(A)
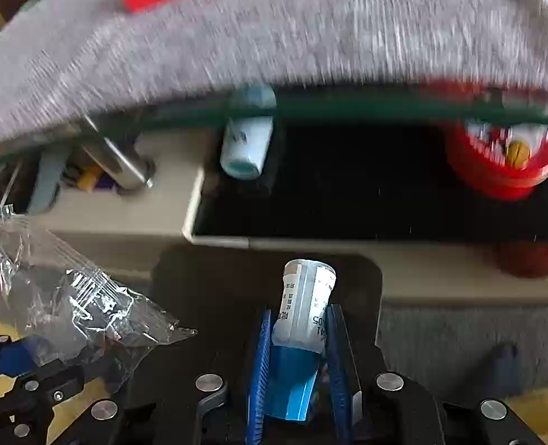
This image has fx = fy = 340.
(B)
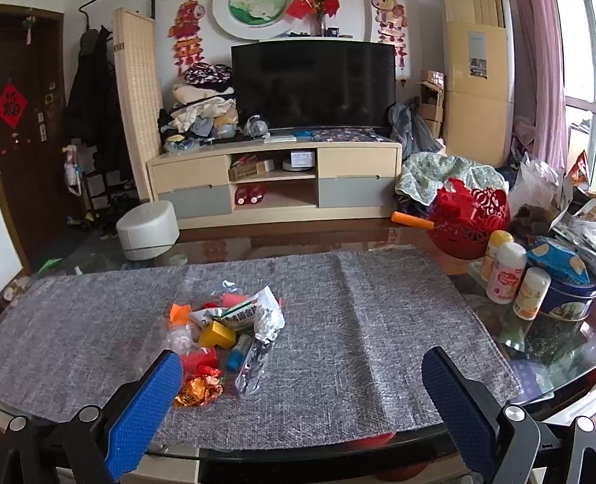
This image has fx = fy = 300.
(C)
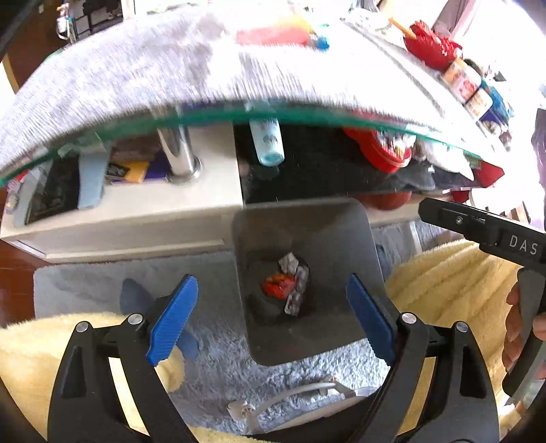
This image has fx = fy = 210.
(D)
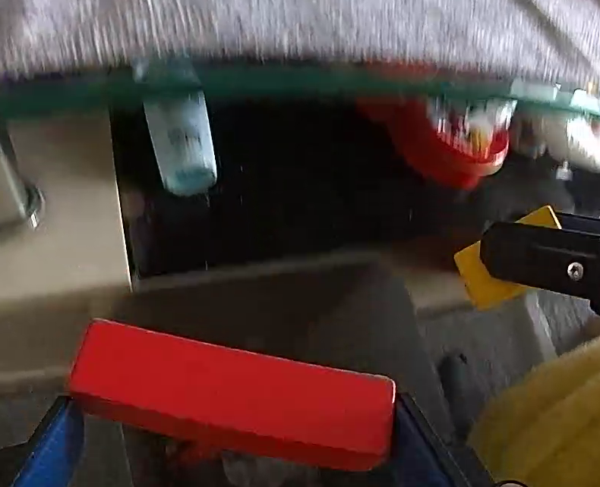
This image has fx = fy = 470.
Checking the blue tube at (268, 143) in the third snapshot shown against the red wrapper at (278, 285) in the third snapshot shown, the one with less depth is the red wrapper.
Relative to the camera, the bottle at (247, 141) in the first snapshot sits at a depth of 300 mm.
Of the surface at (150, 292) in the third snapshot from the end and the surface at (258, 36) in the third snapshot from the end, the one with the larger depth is the surface at (258, 36) in the third snapshot from the end.
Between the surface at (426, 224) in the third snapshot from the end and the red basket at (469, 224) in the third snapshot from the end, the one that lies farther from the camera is the surface at (426, 224) in the third snapshot from the end.
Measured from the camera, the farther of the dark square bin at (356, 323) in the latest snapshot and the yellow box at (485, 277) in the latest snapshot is the dark square bin.
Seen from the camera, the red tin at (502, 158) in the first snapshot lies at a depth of 225 mm.
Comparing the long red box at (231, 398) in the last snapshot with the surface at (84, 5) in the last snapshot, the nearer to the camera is the long red box at (231, 398) in the last snapshot.
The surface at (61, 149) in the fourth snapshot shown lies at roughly 300 mm from the camera.
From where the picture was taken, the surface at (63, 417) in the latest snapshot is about 91 mm away.
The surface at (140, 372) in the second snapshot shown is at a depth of 344 mm.
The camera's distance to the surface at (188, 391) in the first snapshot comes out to 73 mm.
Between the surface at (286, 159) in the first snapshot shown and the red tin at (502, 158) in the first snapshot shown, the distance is 196 mm.
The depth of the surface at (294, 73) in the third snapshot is 141 mm.
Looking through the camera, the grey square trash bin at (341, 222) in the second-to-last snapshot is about 279 mm away.
